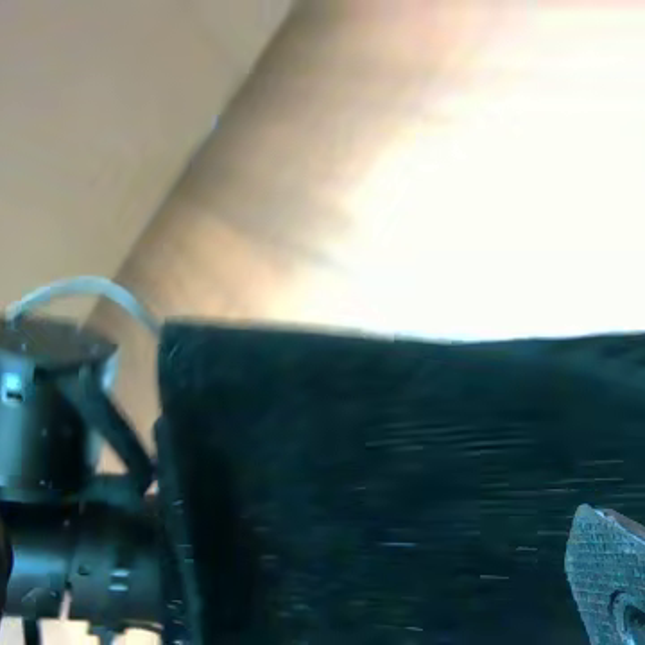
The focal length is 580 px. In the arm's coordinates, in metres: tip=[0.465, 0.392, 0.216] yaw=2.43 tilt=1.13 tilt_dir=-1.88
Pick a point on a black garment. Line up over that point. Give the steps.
Black garment: at (488, 468)
Going straight down, the gripper lands at: (640, 624)
Gap right in the picture ≈ -0.034 m
Gap up in the picture ≈ 0.061 m
Picture right, in the arm's axes = (cos(yaw), sin(yaw)) = (cos(2.43), sin(2.43)) = (-0.757, 0.653)
Picture up, in the arm's axes = (-sin(yaw), cos(yaw)) = (-0.653, -0.757)
Move = gap right · picture right + gap up · picture up = -0.034 · (-0.757, 0.653) + 0.061 · (-0.653, -0.757) = (-0.014, -0.068) m
New position = tip + move = (0.465, 0.392) + (-0.014, -0.068) = (0.451, 0.324) m
Distance to move = √((-0.014)² + (-0.068)²) = 0.069 m
Lined up before the move (within 0.02 m)? 0.069 ≥ 0.02, so no
